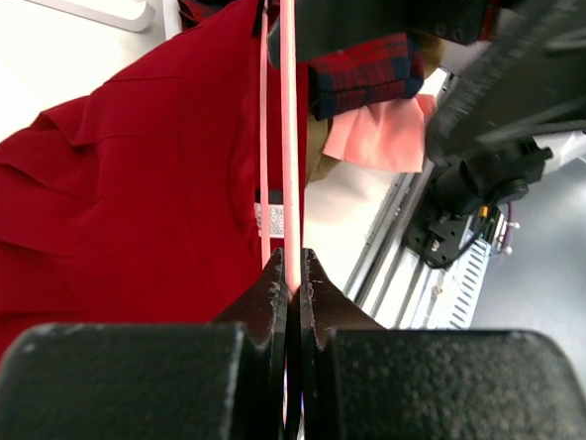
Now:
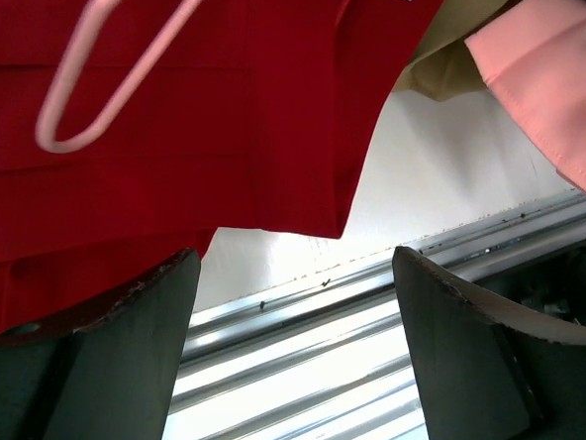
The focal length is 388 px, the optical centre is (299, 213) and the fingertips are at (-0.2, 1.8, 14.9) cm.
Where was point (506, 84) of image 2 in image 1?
[350, 155]
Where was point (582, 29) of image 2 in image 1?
[359, 116]
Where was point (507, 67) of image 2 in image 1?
[344, 149]
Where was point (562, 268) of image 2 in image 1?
[432, 196]
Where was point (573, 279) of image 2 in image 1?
[440, 198]
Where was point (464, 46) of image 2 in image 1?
[322, 153]
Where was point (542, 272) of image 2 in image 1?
[426, 204]
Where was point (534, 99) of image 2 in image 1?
[364, 153]
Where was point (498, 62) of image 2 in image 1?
[340, 150]
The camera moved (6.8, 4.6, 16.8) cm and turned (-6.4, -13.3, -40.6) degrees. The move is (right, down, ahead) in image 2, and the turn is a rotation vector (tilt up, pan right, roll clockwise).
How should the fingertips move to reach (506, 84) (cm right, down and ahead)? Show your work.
Same point in image 1: (350, 155)
Lens distortion: small
With the camera's turn undone = (350, 155) rotated by (6.4, 13.3, 40.6) degrees = (485, 192)
Shift in y = 192 - 84 = 108 px
Pixels from centre = 192 - 213 = -21 px
Depth = (focal length * move down - pixels from centre * move ahead) / shift = (388 * 4.6 - (-21) * 16.8) / 108 = (1784.8 - (-352.8)) / 108 = 2137.6 / 108 = 19.8 cm
Right of the camera = (x - centre x) * depth / focal length = (506 - 299) * 19.8 / 388 = 10.6 cm
Down from the camera = (y - centre y) * depth / focal length = (84 - 213) * 19.8 / 388 = -6.6 cm
From the fingertips = (right, down, depth) - fingertips = (10.6, -6.6, 19.8) - (-0.2, 1.8, 14.9) = (10.8, -8.4, 4.9) cm
Between the fingers? no
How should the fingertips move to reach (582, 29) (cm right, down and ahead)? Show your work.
Same point in image 1: (359, 116)
Lens distortion: small
With the camera's turn undone = (359, 116) rotated by (6.4, 13.3, 40.6) degrees = (524, 165)
Shift in y = 165 - 29 = 136 px
Pixels from centre = 165 - 213 = -48 px
Depth = (focal length * move down - pixels from centre * move ahead) / shift = (388 * 4.6 - (-48) * 16.8) / 136 = (1784.8 - (-806.4)) / 136 = 2591.2 / 136 = 19.1 cm
Right of the camera ~ 14.1 cm
Down from the camera ~ -9.1 cm
From the fingertips = (right, down, depth) - fingertips = (14.1, -9.1, 19.1) - (-0.2, 1.8, 14.9) = (14.3, -10.9, 4.2) cm
Between the fingers? no
